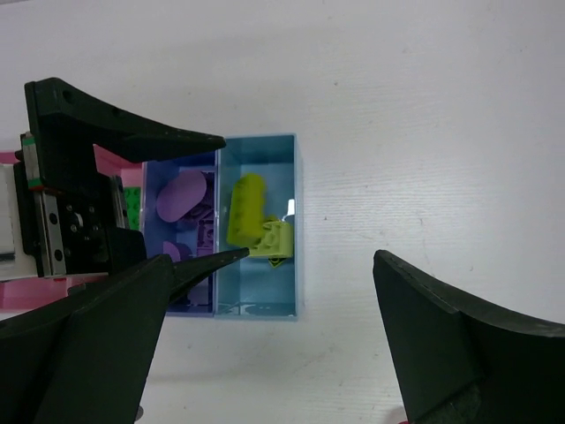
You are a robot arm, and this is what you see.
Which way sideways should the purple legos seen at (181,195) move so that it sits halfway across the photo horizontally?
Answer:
right
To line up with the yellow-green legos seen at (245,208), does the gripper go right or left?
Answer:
left
